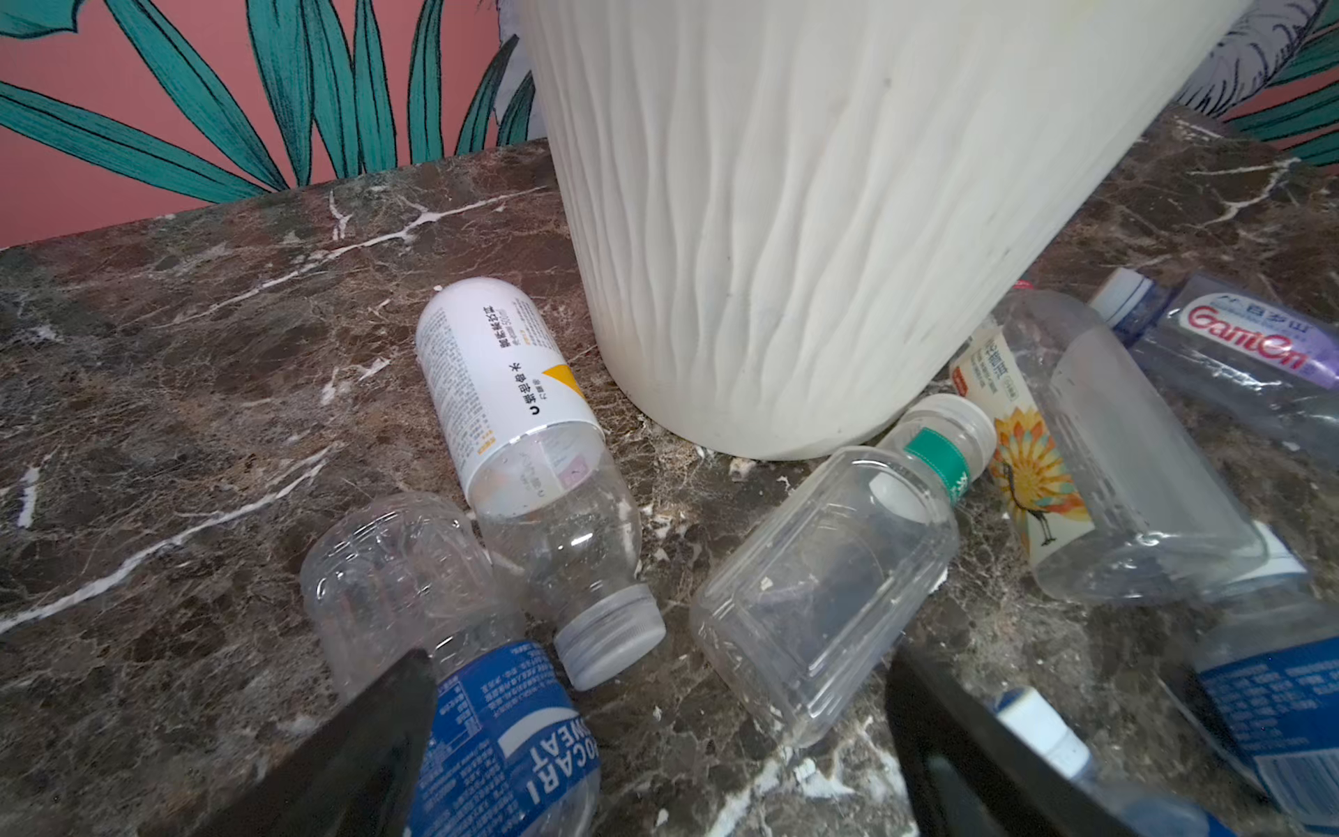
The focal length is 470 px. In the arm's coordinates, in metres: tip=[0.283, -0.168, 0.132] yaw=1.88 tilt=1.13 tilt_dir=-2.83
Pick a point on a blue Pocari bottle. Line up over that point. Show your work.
Blue Pocari bottle: at (500, 731)
Spot straight below the gripper: (651, 738)
Gap right in the picture ≈ -0.046 m
Gap up in the picture ≈ -0.003 m
Picture right, in the arm's axes = (cos(yaw), sin(yaw)) = (cos(1.88), sin(1.88)) = (-0.304, 0.953)
Picture up, in the arm's axes = (-sin(yaw), cos(yaw)) = (-0.953, -0.304)
Move = gap right · picture right + gap up · picture up = -0.046 · (-0.304, 0.953) + (-0.003) · (-0.953, -0.304) = (0.017, -0.043) m
Goal = tip + move = (0.283, -0.168) + (0.017, -0.043) = (0.300, -0.211) m
Length of the move = √(0.017² + (-0.043)²) = 0.046 m
Lined up to begin with (within 0.02 m)? 0.046 ≥ 0.02, so no
